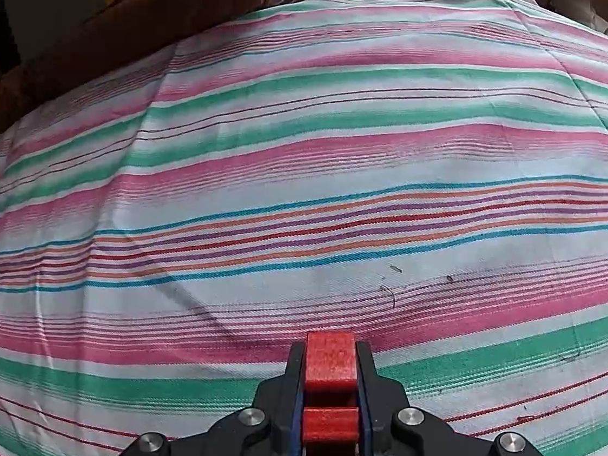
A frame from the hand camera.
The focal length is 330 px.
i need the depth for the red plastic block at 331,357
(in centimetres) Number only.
9.9
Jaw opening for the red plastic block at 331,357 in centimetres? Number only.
1.5
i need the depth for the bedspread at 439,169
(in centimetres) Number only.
15.2
